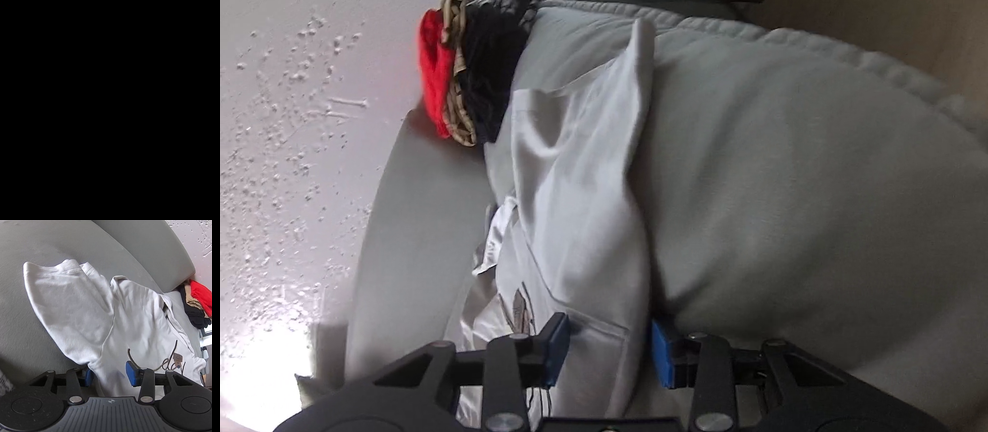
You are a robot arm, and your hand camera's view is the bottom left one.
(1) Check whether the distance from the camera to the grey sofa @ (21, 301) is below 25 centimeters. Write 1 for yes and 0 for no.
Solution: 1
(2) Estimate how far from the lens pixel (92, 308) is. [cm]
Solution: Approx. 17.9 centimeters.
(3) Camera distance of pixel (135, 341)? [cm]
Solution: Approx. 25.3 centimeters.
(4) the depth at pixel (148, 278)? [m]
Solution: Approx. 0.470 meters.
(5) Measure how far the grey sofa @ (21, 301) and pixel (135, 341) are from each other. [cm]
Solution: Approx. 22.2 centimeters.
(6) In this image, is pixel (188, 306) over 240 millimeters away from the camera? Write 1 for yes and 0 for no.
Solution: 1
